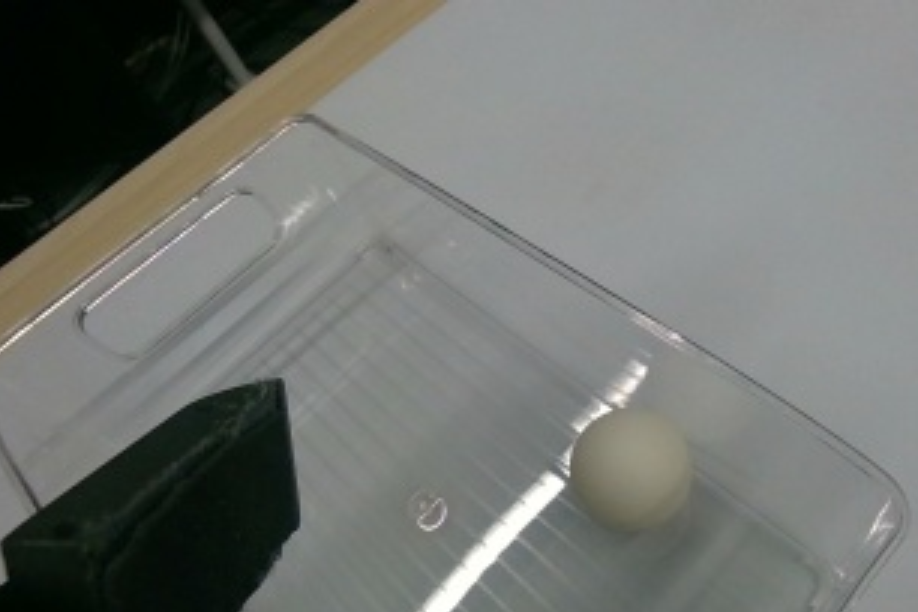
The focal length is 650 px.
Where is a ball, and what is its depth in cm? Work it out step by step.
Location: (631, 469)
Edges: (590, 426), (677, 513)
Apparent span = √((677 - 590)² + (513 - 426)²) = 123 px
Actual span ≈ 4.1 cm
Depth = focal length × actual span / apparent span = 650 × 4.1 / 123 = 21.7 cm
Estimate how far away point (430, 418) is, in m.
0.274
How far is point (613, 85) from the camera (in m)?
0.360
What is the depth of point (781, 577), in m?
0.219
